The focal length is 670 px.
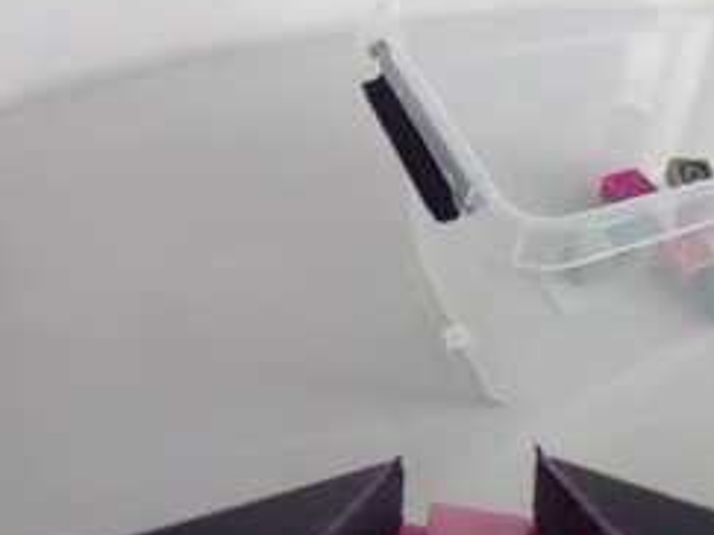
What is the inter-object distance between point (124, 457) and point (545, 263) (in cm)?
27.5

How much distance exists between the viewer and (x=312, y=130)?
0.55 m

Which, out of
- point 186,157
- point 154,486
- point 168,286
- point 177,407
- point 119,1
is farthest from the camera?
point 119,1

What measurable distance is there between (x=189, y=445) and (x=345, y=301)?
0.14m

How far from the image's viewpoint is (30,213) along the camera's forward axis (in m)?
0.52

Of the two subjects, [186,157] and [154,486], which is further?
[186,157]

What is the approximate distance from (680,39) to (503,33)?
0.14 metres

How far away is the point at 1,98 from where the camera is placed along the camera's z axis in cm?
62.4

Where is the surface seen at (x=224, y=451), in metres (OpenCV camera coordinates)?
(-0.079, 0.104, 0.371)

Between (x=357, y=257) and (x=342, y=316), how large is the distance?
0.05 metres

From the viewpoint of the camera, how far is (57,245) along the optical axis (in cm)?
48.8

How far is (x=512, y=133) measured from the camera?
0.42 metres

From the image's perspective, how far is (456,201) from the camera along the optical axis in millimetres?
256

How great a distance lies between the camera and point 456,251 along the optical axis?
45.1 cm

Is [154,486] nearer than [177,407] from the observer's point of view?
Yes

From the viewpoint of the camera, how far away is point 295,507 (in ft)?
0.25

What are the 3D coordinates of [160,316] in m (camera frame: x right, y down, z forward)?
(-0.134, 0.031, 0.436)

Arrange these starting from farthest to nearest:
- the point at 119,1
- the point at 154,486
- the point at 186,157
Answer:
the point at 119,1, the point at 186,157, the point at 154,486

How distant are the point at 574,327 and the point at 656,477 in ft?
0.37

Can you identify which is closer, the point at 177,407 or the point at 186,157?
the point at 177,407

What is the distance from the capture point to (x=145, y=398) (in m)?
0.40

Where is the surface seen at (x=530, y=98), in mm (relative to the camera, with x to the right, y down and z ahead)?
(107, -108, 401)

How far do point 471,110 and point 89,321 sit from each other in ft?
0.95
